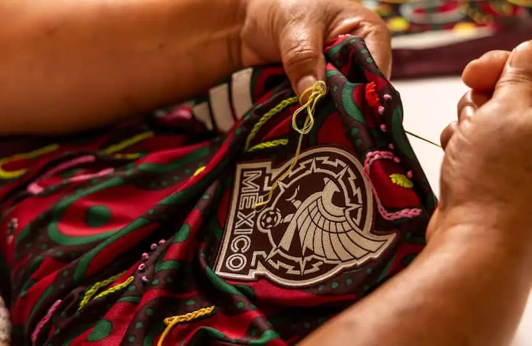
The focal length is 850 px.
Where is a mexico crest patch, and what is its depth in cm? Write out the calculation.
Position in the image: (300, 220)
Endpoints: (219, 249), (372, 198)
Span in the image = √((372 - 219)² + (249 - 198)²) = 161 px
True span ≈ 7.8 cm
Distance = focal length × true span / span in the image = 850 × 7.8 / 161 = 41.2 cm
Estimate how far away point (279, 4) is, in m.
0.473
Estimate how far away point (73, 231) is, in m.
0.461
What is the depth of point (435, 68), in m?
0.577
